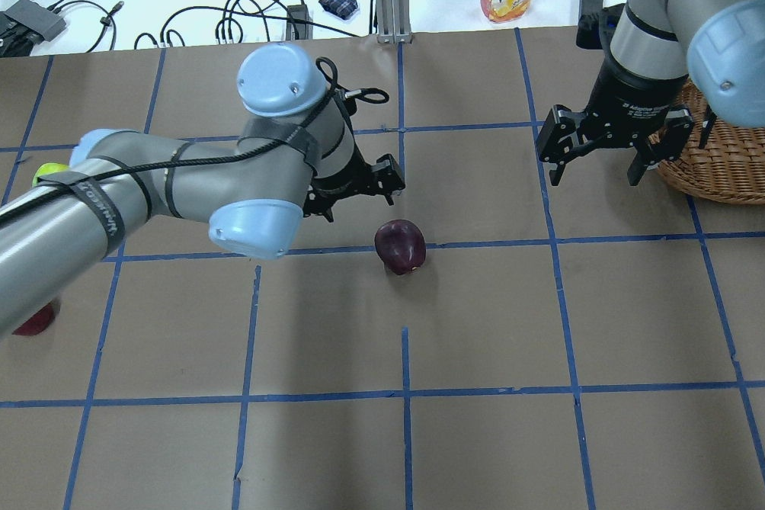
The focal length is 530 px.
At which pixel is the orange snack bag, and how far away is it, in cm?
(500, 1), 114.1 cm
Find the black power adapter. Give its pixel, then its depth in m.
(299, 24), 1.172 m
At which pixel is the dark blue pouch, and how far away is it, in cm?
(340, 5), 120.6 cm
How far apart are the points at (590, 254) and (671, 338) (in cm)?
17.1
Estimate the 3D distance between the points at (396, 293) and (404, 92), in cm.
40.8
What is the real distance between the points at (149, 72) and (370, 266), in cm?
63.4
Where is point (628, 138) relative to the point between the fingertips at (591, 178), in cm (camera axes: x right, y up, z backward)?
0.6, 2.8, 8.5
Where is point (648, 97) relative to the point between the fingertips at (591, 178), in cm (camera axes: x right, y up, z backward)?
-0.6, 5.0, 15.2
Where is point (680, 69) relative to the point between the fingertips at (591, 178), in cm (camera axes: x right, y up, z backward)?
0.9, 6.6, 17.5
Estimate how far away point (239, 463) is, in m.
0.756
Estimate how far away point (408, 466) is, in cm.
74.2
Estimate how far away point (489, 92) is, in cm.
100.3
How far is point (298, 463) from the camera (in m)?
0.754
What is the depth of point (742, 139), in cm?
91.0
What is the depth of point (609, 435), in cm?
74.6
